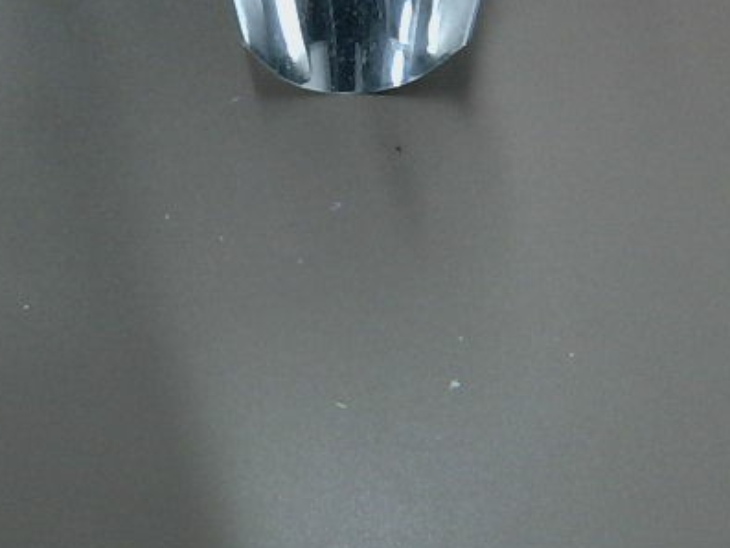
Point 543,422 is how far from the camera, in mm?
Around 294 millimetres.
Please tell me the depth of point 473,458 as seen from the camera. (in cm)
Around 29.3 centimetres.
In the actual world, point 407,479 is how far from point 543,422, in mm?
Around 49 millimetres.
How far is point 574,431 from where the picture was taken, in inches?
Around 11.6 inches.
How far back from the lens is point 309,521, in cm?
Around 29.0 centimetres.
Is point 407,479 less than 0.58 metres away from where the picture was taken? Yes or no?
Yes.
